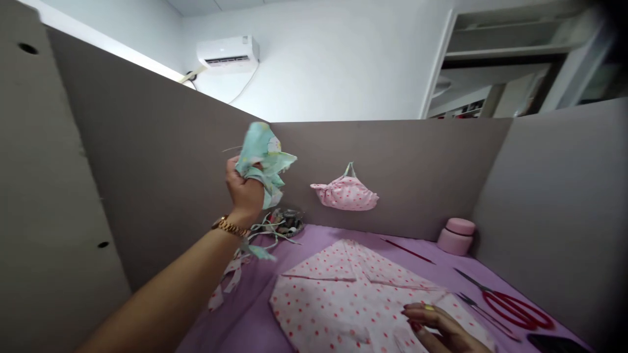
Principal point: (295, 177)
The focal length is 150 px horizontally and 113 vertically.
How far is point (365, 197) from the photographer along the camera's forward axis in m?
0.539

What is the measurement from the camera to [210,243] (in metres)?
0.195

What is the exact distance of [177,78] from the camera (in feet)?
6.597

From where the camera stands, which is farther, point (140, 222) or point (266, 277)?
point (140, 222)

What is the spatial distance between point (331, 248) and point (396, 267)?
20.6 centimetres

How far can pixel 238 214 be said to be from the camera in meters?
0.223

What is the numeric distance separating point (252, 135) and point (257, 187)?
0.335 ft

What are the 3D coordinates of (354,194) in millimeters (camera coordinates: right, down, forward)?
(208, 82, 540)

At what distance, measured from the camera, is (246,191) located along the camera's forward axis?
22.8 centimetres

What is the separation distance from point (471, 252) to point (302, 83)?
252.3cm

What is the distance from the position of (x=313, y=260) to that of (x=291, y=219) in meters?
0.247

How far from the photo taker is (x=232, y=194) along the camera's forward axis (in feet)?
0.778

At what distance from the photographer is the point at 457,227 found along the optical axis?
55.5 cm

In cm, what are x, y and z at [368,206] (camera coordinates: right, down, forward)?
(26.2, 14.1, 55.0)

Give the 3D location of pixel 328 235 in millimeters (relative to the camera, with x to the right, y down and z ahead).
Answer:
(137, 326, 636)

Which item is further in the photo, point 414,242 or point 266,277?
point 414,242

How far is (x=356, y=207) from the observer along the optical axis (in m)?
0.552

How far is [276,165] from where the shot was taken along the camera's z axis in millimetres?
248

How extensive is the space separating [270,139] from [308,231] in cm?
58.0

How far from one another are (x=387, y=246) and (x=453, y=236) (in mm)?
240
